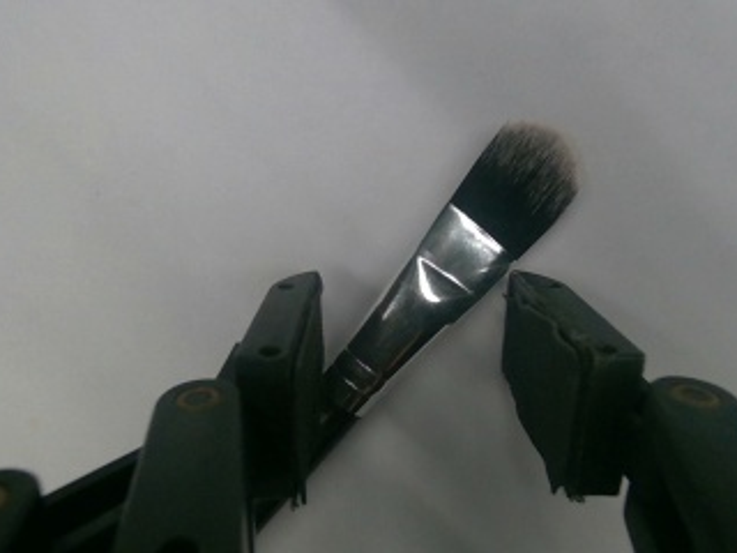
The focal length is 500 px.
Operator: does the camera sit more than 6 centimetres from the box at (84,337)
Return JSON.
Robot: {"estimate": null}
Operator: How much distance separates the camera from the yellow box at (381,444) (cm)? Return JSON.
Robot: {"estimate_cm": null}
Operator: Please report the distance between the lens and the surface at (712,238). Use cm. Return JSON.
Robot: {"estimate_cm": 10.5}
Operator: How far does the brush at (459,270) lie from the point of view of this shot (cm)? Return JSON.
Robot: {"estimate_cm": 10.4}
